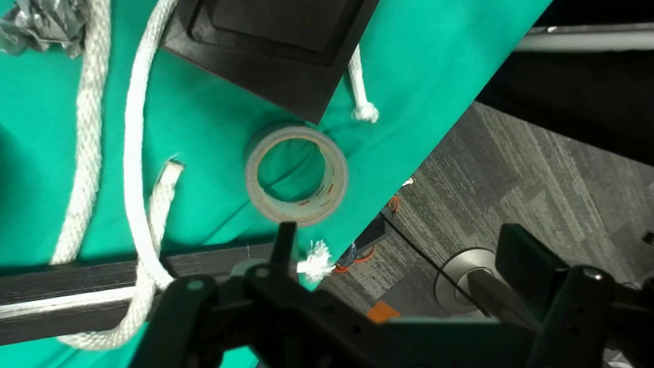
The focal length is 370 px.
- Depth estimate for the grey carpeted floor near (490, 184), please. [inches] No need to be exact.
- The depth is 58 inches.
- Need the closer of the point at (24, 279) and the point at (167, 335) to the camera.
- Pretty sure it's the point at (167, 335).
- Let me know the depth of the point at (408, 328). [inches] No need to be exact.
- The depth is 4 inches.
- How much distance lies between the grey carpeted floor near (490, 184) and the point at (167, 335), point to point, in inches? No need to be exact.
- 61 inches
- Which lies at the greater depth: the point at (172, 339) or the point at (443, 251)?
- It's the point at (443, 251).
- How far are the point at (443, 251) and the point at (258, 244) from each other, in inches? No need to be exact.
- Roughly 51 inches.
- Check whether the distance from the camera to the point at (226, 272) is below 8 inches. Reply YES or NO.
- NO.
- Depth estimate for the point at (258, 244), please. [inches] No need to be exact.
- About 15 inches from the camera.
